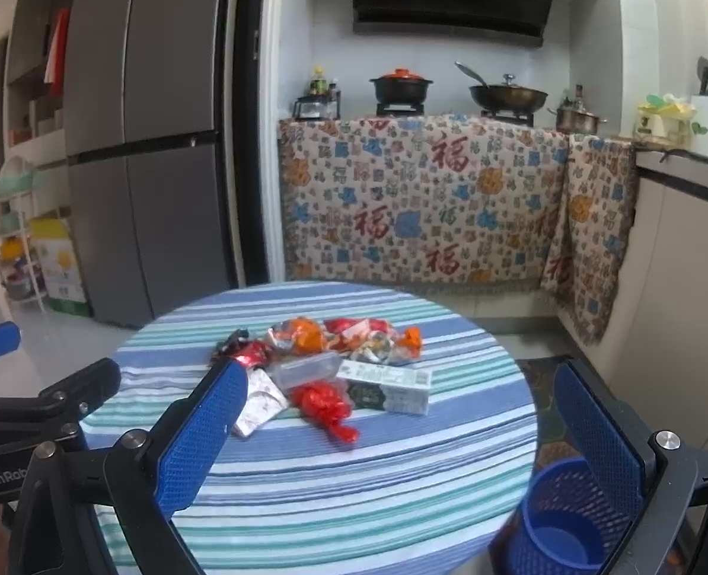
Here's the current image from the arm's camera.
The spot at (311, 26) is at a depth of 53.9 in.
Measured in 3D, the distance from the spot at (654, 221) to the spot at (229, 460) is 40.0 in.
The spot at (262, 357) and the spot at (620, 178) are 38.9 in apart.
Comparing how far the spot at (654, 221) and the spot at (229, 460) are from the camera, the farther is the spot at (654, 221).
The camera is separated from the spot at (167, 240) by 51.2 in.
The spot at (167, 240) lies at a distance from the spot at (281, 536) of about 50.0 in.
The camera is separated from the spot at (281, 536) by 11.6 in.
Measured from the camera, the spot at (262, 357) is 20.6 in away.
